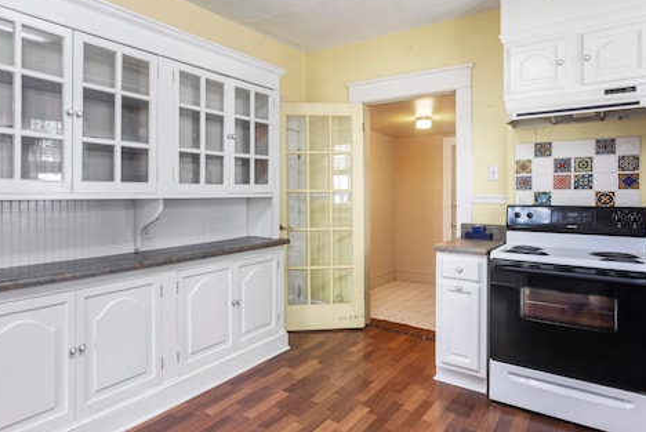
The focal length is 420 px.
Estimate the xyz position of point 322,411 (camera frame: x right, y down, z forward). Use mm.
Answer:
(-15, 1084, 2403)

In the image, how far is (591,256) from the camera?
253cm

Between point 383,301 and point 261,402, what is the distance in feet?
8.68

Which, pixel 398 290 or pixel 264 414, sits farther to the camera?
pixel 398 290

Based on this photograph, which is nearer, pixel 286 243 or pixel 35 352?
pixel 35 352

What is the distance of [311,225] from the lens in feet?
12.4

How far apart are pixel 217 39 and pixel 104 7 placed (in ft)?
4.04

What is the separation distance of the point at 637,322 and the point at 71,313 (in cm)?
273

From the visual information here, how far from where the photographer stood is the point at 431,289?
5606mm

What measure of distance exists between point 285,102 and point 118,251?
81.4 inches

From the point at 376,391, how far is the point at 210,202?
5.55ft

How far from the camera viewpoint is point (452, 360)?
2.82m

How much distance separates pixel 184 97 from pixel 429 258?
4.33 meters

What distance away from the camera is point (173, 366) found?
239 cm

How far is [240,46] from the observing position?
132 inches

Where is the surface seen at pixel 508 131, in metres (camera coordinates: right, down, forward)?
(1.31, -0.61, 3.14)

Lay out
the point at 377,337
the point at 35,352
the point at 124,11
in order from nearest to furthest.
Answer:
1. the point at 35,352
2. the point at 124,11
3. the point at 377,337

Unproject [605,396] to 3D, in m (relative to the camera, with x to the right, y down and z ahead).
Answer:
(1.42, 0.92, 2.36)

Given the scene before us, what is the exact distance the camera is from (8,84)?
67.5 inches

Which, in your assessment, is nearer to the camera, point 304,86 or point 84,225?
point 84,225

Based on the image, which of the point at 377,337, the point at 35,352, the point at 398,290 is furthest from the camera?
the point at 398,290

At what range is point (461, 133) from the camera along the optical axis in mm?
3361

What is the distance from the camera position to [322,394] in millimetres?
2617
